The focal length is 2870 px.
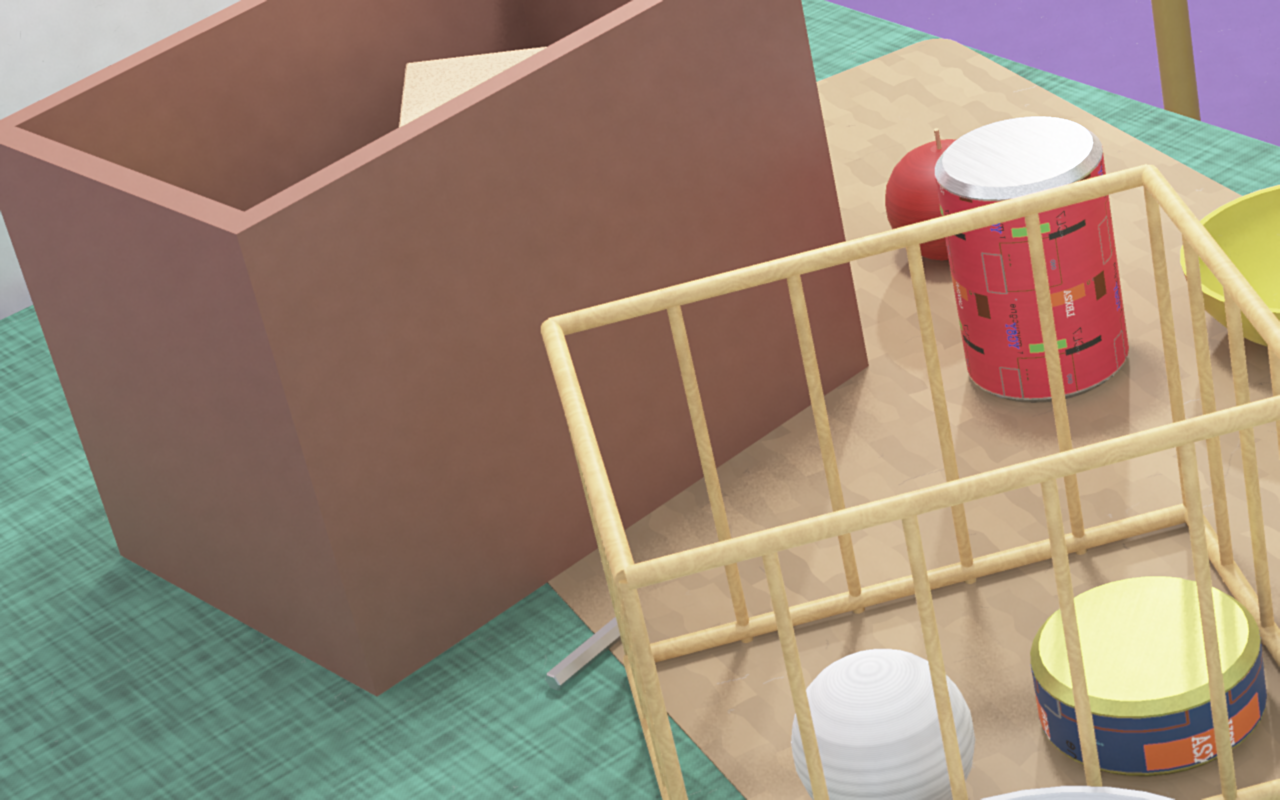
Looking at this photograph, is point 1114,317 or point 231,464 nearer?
point 231,464

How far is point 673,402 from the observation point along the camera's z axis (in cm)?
126.8

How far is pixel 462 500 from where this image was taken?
119.9cm

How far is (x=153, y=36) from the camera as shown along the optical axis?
63.31 inches

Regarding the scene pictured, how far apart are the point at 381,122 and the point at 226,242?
27.1 cm

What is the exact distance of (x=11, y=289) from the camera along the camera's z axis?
1605mm

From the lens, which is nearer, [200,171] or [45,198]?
[45,198]

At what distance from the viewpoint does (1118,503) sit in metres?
1.209

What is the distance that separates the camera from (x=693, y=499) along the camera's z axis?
50.35 inches

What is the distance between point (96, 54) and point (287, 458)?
0.517 meters

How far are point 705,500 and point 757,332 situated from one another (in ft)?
0.264

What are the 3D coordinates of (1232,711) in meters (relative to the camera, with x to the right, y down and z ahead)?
(0.215, 0.113, 1.043)

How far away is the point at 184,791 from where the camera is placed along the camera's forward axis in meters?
1.167

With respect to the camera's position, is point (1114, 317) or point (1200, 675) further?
point (1114, 317)

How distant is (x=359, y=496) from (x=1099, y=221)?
0.349 m

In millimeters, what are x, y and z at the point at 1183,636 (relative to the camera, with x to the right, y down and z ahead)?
(201, 88, 1063)

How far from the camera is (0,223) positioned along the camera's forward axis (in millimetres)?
1589

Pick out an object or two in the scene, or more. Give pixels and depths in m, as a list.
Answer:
- can (1149, 676): 1.046 m
